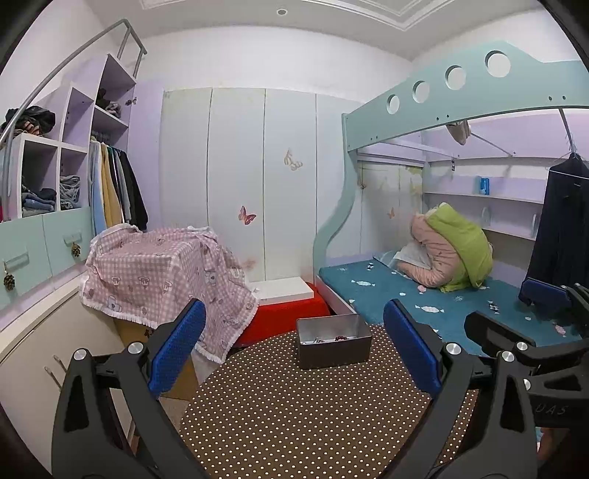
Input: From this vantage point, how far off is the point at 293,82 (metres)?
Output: 1.473 metres
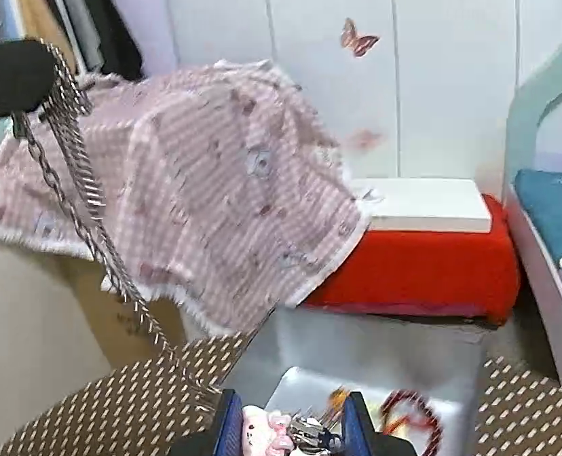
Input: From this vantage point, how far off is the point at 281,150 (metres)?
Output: 1.121 metres
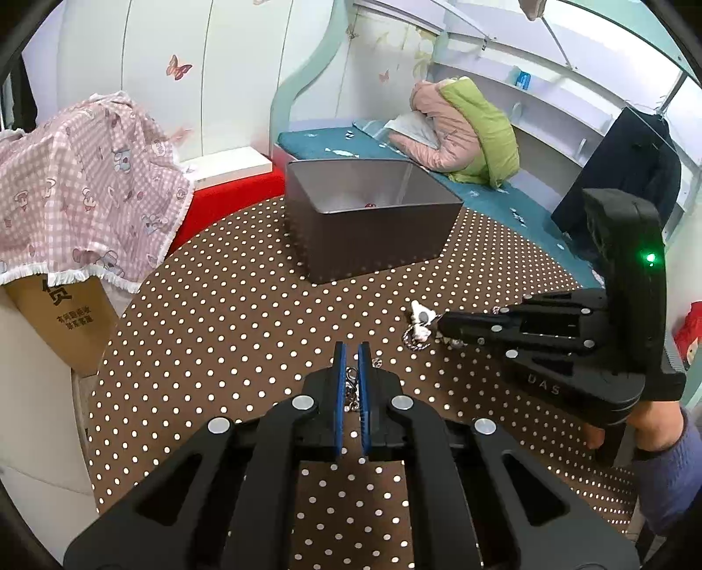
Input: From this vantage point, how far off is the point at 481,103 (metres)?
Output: 1.051 metres
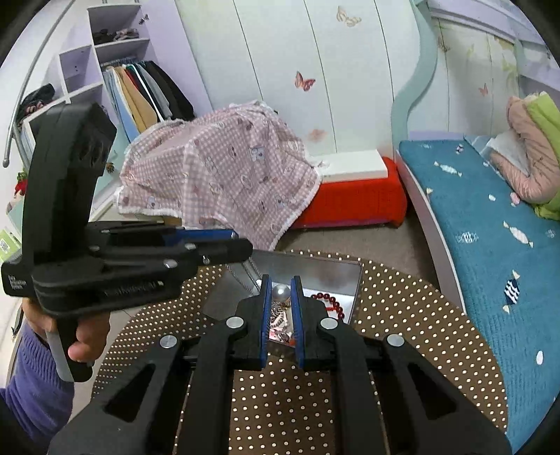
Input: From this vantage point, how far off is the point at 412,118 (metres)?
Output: 1.010 metres
